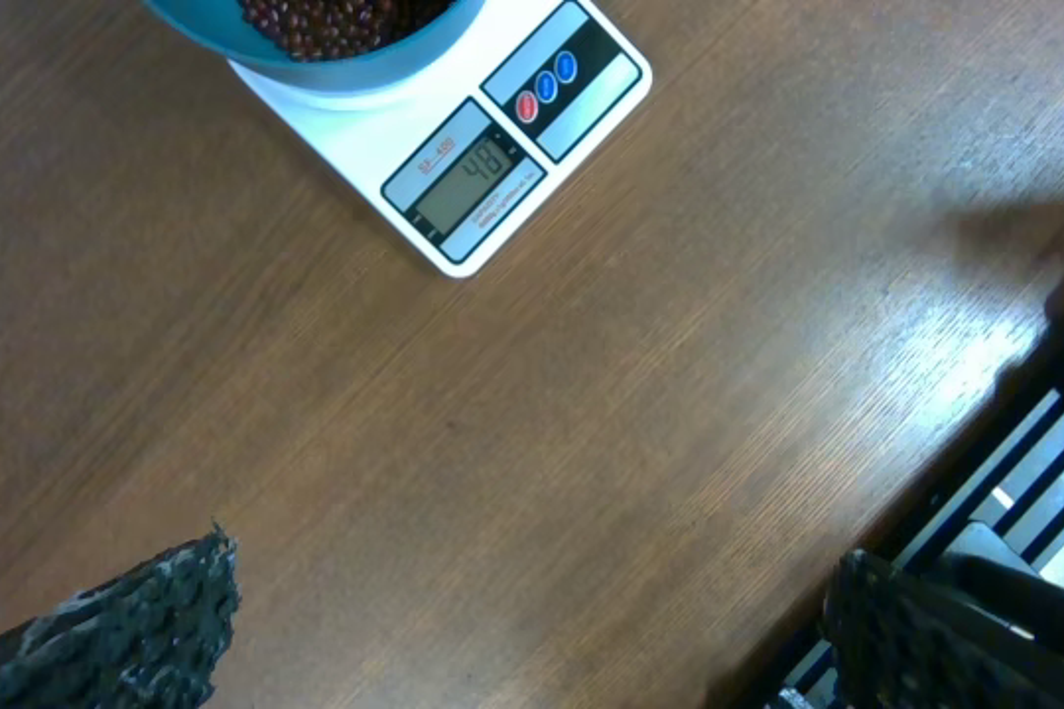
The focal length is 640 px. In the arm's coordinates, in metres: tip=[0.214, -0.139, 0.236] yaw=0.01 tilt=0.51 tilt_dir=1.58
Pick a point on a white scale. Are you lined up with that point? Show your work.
White scale: at (456, 158)
Spot straight below the gripper: (541, 443)
Error right in the picture ≈ -0.045 m
Error up in the picture ≈ 0.145 m
Picture right, in the arm's axes = (cos(yaw), sin(yaw)) = (cos(0.01), sin(0.01)) = (1.000, 0.010)
Picture up, in the arm's axes = (-sin(yaw), cos(yaw)) = (-0.010, 1.000)
Move = error right × picture right + error up × picture up = -0.045 × (1.000, 0.010) + 0.145 × (-0.010, 1.000) = (-0.046, 0.145) m
Target = tip + move = (0.214, -0.139) + (-0.046, 0.145) = (0.168, 0.006) m
Distance to move = √((-0.046)² + 0.145²) = 0.152 m
Lined up (within 0.02 m)? 0.152 ≥ 0.02, so no
